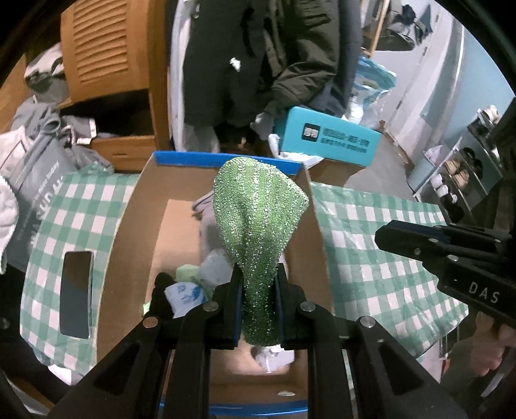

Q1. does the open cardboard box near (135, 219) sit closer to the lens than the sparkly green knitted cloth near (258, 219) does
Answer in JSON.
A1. {"value": false}

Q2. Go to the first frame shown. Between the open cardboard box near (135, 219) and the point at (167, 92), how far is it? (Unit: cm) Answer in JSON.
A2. {"value_cm": 55.8}

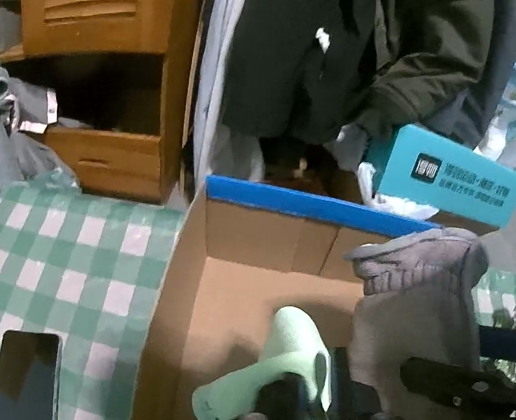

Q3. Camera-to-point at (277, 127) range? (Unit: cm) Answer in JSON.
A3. {"value_cm": 57.1}

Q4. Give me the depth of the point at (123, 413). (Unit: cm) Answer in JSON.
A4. {"value_cm": 23.9}

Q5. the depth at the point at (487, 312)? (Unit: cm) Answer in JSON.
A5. {"value_cm": 35.9}

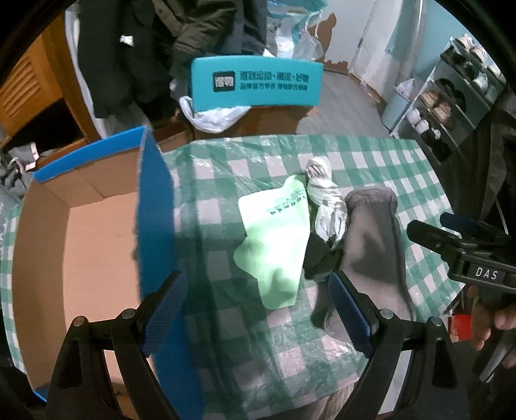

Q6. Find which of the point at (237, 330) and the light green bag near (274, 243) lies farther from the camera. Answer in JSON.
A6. {"value": "light green bag near (274, 243)"}

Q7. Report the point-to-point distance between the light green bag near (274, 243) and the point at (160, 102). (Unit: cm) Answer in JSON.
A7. {"value_cm": 75.6}

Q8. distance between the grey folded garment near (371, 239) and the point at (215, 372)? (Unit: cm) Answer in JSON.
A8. {"value_cm": 23.9}

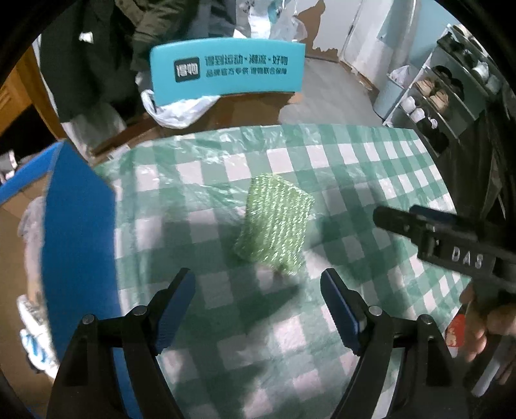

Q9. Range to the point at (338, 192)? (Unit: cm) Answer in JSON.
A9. {"value_cm": 25.9}

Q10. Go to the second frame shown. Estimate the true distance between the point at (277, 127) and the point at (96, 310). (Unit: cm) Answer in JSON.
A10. {"value_cm": 41.2}

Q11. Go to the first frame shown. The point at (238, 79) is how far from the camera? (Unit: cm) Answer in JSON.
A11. {"value_cm": 45.6}

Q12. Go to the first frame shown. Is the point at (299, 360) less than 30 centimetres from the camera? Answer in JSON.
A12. {"value": true}

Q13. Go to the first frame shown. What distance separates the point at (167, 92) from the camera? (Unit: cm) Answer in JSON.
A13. {"value_cm": 53.7}

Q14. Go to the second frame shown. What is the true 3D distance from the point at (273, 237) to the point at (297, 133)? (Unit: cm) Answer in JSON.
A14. {"value_cm": 33.7}

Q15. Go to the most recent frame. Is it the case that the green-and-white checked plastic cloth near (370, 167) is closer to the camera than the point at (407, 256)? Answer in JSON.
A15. {"value": false}

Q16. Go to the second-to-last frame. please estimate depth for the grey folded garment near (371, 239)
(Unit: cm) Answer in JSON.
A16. {"value_cm": 20.8}

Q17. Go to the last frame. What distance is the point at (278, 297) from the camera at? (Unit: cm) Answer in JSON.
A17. {"value_cm": 19.8}

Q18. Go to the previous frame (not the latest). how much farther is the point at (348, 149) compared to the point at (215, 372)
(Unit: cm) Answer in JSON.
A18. {"value_cm": 16.8}

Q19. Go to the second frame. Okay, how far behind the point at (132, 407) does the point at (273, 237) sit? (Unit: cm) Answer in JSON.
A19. {"value_cm": 17.5}

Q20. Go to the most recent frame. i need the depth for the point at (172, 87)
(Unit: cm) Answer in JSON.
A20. {"value_cm": 31.3}

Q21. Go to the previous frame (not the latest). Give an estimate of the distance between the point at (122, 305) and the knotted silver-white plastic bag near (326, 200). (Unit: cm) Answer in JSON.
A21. {"value_cm": 30.3}

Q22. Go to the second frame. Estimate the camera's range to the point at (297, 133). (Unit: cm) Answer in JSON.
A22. {"value_cm": 60.6}

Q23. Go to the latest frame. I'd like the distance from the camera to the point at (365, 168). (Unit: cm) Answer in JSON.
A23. {"value_cm": 28.0}

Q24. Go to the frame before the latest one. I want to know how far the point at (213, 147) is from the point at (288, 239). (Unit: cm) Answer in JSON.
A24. {"value_cm": 18.2}

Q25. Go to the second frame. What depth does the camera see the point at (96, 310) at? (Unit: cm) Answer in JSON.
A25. {"value_cm": 30.2}

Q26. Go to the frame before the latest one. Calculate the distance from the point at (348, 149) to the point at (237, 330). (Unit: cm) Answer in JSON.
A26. {"value_cm": 35.7}

